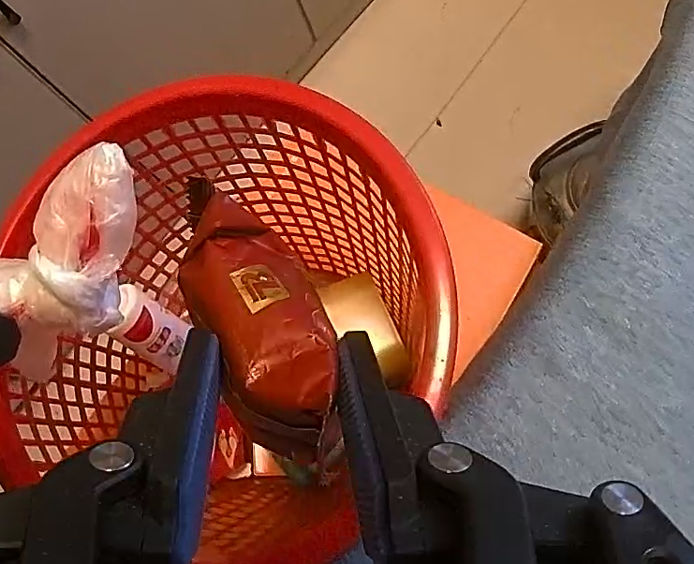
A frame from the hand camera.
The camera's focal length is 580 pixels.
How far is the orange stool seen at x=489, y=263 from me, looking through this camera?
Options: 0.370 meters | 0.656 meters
0.370 meters
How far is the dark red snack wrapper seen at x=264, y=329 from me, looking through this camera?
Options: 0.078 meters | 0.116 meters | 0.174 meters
0.116 meters
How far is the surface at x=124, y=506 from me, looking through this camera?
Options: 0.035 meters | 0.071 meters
0.071 meters
